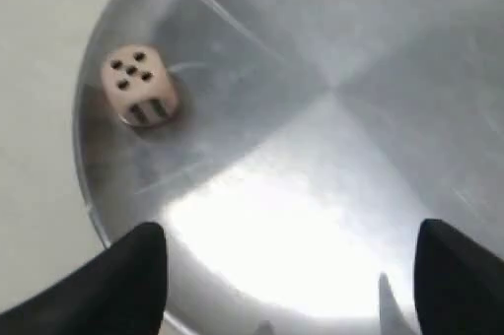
the die at column 139, row 85 grip opening - 3 centimeters
the plate at column 355, row 74 / the die at column 139, row 85 distance - 11 centimeters
the plate at column 355, row 74 observed depth - 25 centimeters
